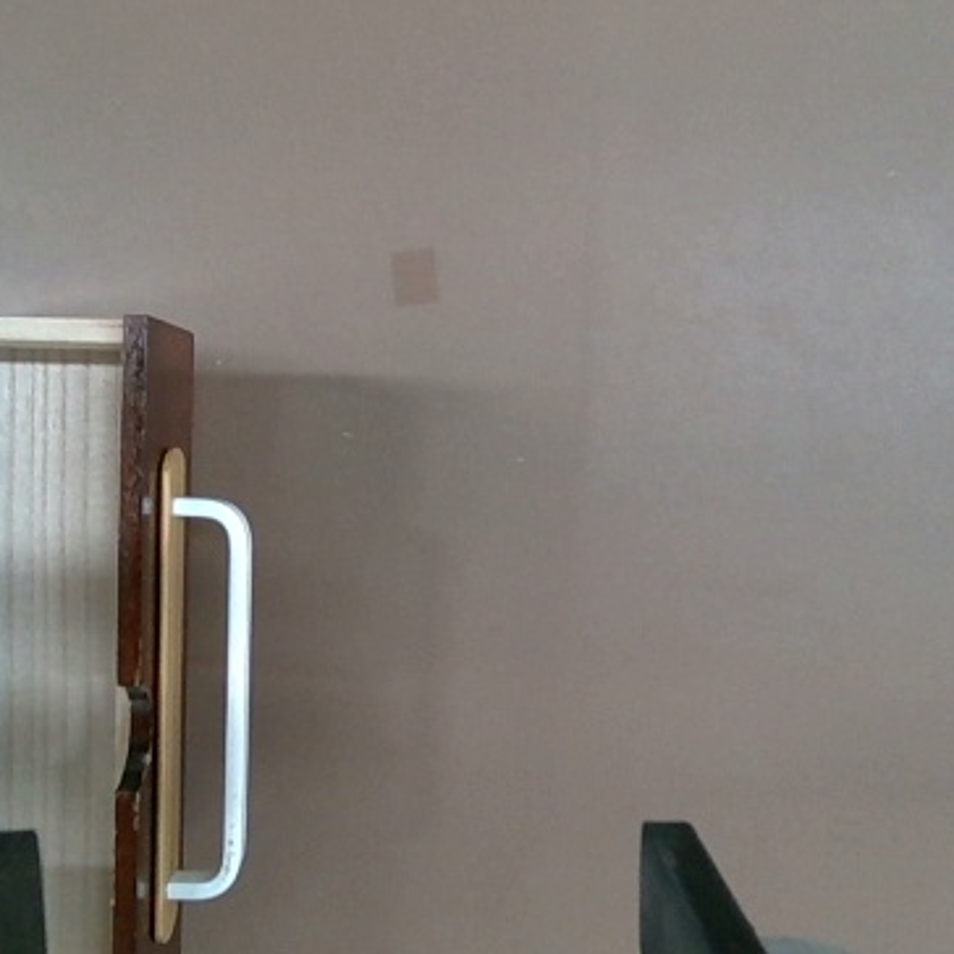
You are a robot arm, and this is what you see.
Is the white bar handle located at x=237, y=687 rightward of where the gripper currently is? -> No.
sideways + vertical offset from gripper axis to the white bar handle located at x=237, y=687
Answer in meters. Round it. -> left: 0.06, down: 0.08
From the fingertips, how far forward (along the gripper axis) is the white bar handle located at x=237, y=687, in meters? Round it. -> 0.25
